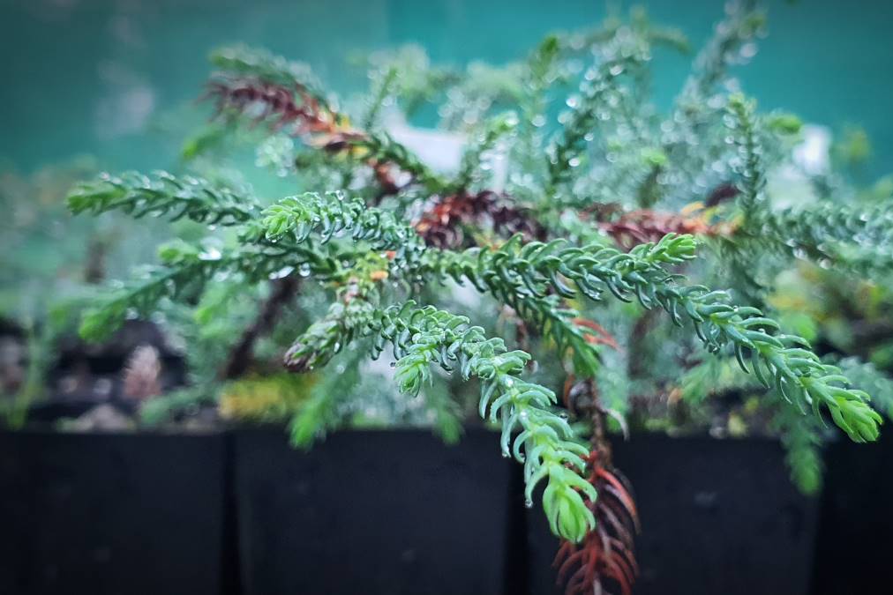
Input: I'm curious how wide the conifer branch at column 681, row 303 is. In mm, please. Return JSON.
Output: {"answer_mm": 15}
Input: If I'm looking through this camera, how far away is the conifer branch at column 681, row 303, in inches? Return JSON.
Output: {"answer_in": 5.1}
